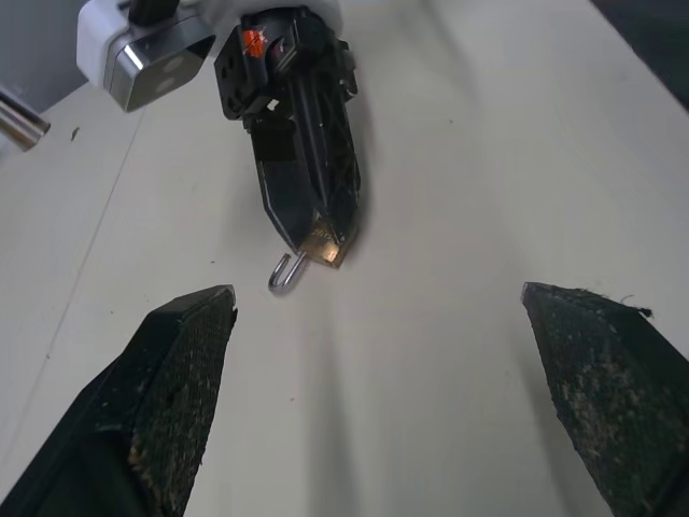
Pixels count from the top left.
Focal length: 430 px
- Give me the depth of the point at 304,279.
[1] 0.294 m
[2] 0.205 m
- [2] 0.205 m
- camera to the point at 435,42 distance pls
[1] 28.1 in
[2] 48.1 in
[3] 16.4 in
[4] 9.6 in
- [4] 9.6 in
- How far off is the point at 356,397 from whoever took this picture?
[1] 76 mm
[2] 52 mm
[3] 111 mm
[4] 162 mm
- [4] 162 mm
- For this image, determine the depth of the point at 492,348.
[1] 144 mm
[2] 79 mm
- [1] 144 mm
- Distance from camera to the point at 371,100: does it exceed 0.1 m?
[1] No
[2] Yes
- [2] Yes
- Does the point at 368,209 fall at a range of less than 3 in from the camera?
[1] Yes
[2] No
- [2] No
